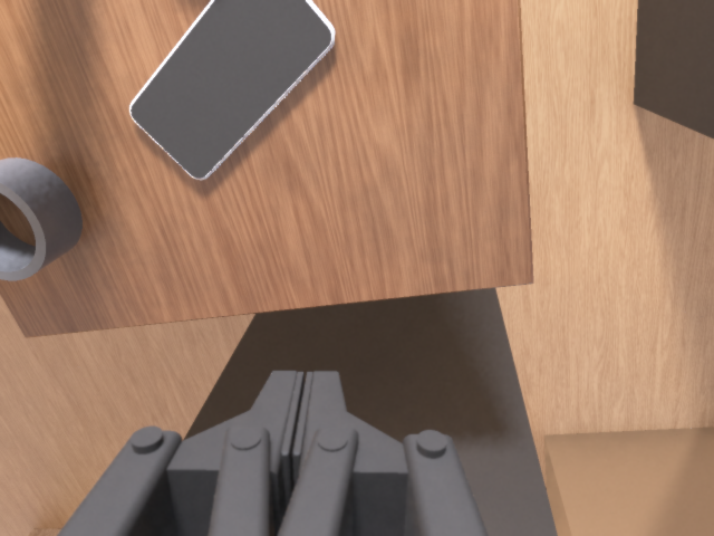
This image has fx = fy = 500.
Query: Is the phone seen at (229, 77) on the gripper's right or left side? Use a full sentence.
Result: The lateral correction needed for the phone seen at (229, 77) is to the left.
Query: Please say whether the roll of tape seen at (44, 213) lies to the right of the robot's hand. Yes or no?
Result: No.
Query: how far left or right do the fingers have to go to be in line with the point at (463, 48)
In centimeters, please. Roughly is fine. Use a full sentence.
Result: Lining my fingers up with the point at (463, 48) takes a sideways move of 8 centimeters right.
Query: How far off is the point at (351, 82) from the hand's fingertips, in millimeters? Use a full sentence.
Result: From the end effector fingertips to the point at (351, 82) it is 306 millimeters.
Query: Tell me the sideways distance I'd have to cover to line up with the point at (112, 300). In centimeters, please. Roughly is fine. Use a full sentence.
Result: The off-center distance of the point at (112, 300) from the gripper centerline is 23 centimeters left.
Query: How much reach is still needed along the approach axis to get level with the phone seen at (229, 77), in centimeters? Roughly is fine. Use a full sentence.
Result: Depth-wise, along the approach, the phone seen at (229, 77) lies in front of the fingers by 30 centimeters.
